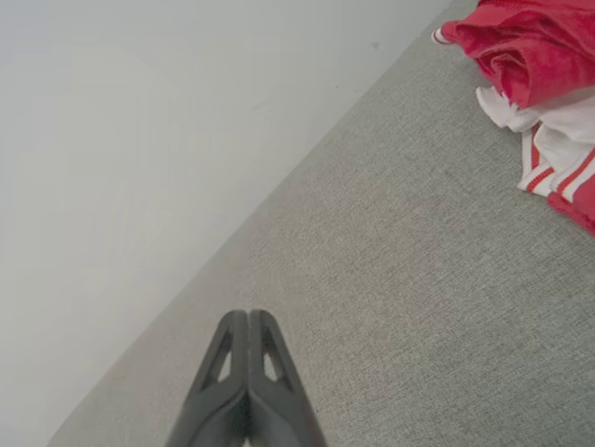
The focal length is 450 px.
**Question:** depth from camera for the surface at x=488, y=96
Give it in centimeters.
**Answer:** ~25.2 cm

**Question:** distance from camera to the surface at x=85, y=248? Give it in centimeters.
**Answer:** ~63.2 cm

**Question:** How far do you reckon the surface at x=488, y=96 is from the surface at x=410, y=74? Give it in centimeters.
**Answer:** ~12.4 cm

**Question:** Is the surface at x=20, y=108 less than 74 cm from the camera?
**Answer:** yes

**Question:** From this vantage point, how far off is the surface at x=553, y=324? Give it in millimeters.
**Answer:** ~177 mm

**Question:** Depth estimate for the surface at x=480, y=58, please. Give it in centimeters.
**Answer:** ~24.5 cm

